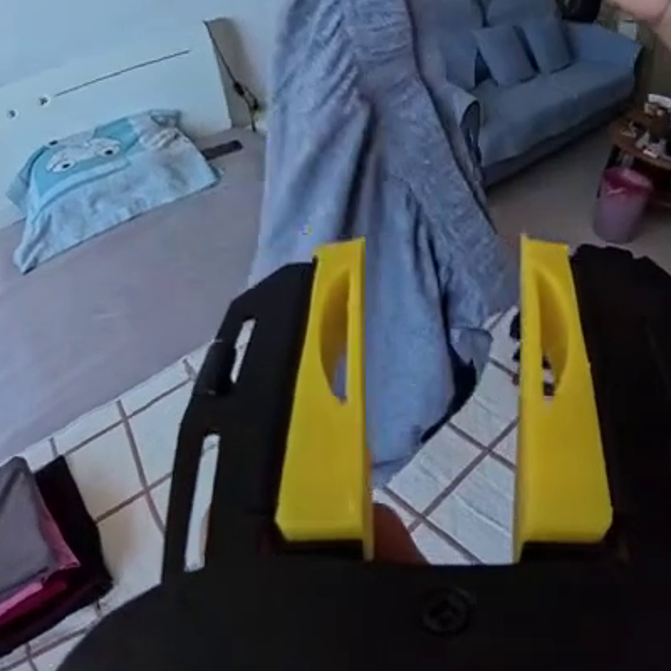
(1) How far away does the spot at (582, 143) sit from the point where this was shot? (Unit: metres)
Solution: 3.023 metres
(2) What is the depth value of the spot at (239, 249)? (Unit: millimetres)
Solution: 1580 millimetres
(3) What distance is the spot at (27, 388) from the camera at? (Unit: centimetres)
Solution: 123.2 centimetres
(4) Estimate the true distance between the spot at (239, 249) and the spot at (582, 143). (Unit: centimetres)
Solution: 286.3 centimetres
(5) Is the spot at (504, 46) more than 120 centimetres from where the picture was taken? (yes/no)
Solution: yes
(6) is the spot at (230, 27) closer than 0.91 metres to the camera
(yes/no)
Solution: no
